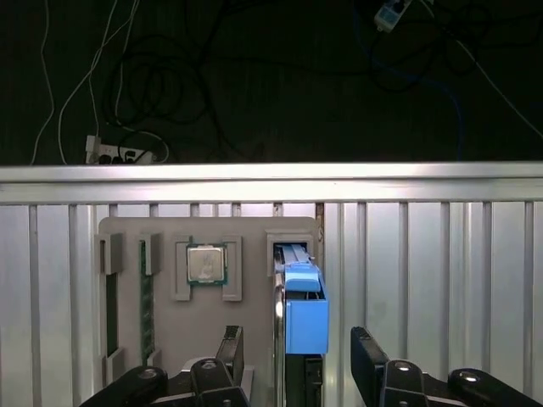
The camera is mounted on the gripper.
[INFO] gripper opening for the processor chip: 3.3 centimeters
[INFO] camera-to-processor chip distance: 30.0 centimeters
